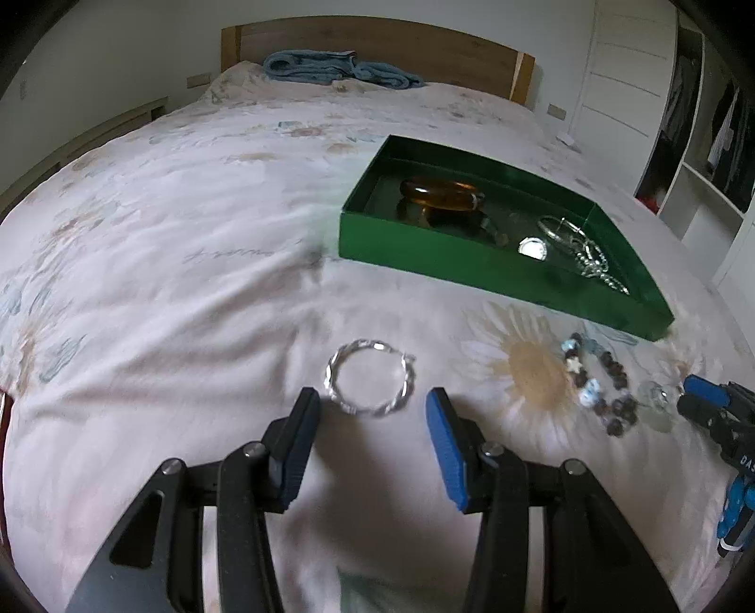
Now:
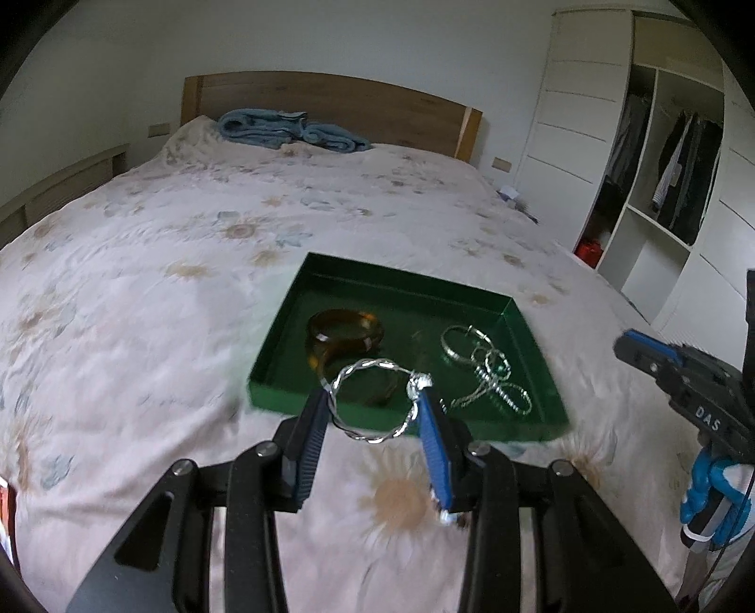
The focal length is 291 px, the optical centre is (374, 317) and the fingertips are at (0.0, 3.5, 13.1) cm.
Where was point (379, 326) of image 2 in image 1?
[481, 192]
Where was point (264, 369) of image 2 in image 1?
[360, 207]
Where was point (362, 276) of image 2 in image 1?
[446, 163]
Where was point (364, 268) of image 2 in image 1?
[451, 153]
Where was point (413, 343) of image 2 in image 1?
[510, 222]
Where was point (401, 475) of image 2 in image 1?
[533, 339]
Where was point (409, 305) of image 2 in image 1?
[499, 192]
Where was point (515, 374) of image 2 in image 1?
[612, 270]
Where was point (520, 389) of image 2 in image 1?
[620, 284]
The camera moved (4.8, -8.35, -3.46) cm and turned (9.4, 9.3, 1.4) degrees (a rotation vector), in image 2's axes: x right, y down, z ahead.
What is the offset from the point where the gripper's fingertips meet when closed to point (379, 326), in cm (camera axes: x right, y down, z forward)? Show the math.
Match in image 1: (481, 192)
Lens distortion: too large to triangulate
Depth ≈ 29.6 cm
Right of the camera = (x − centre x) × depth ÷ focal length = (379 − 374) × 29.6 ÷ 291 = 0.5 cm
Down from the camera = (y − centre y) × depth ÷ focal length = (326 − 317) × 29.6 ÷ 291 = 0.9 cm
From the fingertips = (right, down, depth) − fingertips = (0.5, 0.9, 29.6) − (0.0, 3.5, 13.1) = (0.5, -2.6, 16.5) cm
Between the fingers? no
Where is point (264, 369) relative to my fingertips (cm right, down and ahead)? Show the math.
Match in image 1: (360, 207)
Lens distortion: small
Corrected for the turn = (360, 207) rotated by (-9.4, -9.3, -1.4) degrees = (311, 258)
Disparity in y = 258 − 369 = -111 px
Pixels from centre = 258 − 317 = -59 px
Depth = (focal length × move down − pixels from centre × move ahead) ÷ disparity = (291 × (-8.35) − (-59) × (-3.46)) ÷ (-111) = (-2429.85 − 204.14) ÷ (-111) = -2633.99 ÷ (-111) = 23.7 cm
Right of the camera ≈ -9.5 cm
Down from the camera ≈ 4.6 cm
From the fingertips = (right, down, depth) − fingertips = (-9.5, 4.6, 23.7) − (0.0, 3.5, 13.1) = (-9.5, 1.1, 10.6) cm
Between the fingers? no
